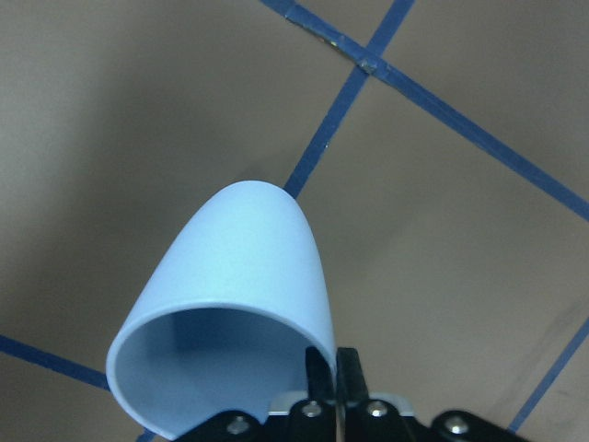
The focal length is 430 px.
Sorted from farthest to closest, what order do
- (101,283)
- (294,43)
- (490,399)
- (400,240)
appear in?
1. (490,399)
2. (400,240)
3. (101,283)
4. (294,43)

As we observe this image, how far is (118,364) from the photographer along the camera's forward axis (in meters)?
0.152

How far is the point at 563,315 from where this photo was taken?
305 millimetres

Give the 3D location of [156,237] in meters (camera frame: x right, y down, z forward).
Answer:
(-0.082, 0.009, 0.243)

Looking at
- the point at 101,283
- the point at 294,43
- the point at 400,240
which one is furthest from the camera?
the point at 400,240

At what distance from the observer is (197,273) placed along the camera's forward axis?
5.78 inches

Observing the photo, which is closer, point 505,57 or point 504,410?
point 505,57

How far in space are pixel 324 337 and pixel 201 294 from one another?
0.044 metres

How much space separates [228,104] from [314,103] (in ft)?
0.151

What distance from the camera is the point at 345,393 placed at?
4.99 inches

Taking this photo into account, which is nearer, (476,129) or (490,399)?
(476,129)

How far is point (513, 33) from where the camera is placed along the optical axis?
0.786 feet

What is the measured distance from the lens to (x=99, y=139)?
8.78 inches

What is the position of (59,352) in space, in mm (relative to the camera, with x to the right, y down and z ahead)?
(-144, 78, 255)

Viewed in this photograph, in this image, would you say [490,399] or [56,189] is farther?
[490,399]

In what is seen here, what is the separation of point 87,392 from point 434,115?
267 millimetres

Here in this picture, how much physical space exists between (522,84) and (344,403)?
21.5 cm

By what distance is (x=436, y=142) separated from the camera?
252 mm

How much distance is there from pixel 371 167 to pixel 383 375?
14.5 cm

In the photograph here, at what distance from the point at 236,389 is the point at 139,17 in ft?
0.593

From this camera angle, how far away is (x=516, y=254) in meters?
0.284

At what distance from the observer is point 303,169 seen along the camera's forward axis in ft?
0.803

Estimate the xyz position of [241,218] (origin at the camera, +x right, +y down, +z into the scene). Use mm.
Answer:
(-25, -1, 179)
